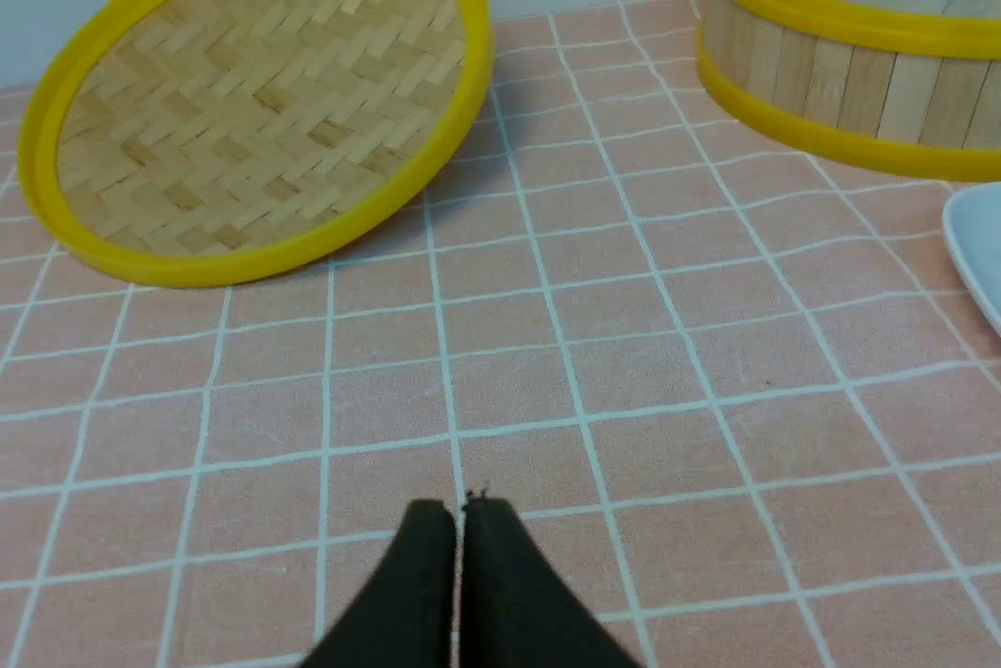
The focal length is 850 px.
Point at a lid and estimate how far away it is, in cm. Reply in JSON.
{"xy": [247, 141], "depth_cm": 42.0}
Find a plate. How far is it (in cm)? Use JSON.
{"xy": [995, 254], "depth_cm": 32.3}
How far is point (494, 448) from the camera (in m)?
0.293
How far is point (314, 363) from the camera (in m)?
0.335
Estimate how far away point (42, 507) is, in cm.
29.9
